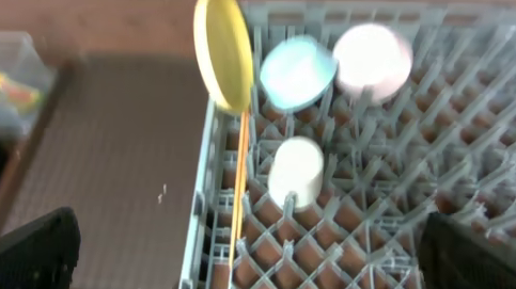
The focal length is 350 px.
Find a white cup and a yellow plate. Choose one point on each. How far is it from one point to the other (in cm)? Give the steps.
White cup: at (295, 177), depth ≈ 40.5 cm
Yellow plate: at (221, 35), depth ≈ 51.2 cm
Offset in the image plane ≈ 21.1 cm
Depth offset = 51.2 - 40.5 = 10.7 cm
Distance = √(offset in the image plane² + depth offset²) = √(21.1² + 10.7²) = 23.7 cm
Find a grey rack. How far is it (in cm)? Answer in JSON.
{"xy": [470, 148], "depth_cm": 50.5}
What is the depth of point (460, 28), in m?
0.568
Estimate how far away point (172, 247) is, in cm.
47.1
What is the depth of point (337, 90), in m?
0.554
